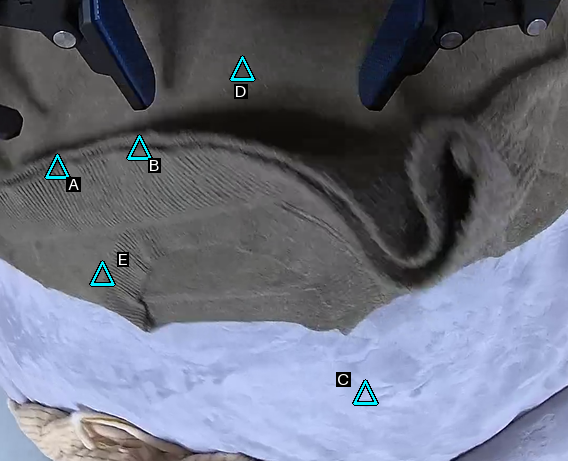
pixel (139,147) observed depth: 13.7 cm
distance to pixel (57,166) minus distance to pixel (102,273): -6.2 cm
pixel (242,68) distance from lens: 12.7 cm
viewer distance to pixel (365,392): 22.0 cm
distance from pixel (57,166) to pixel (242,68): 11.3 cm
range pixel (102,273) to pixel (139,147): 11.6 cm
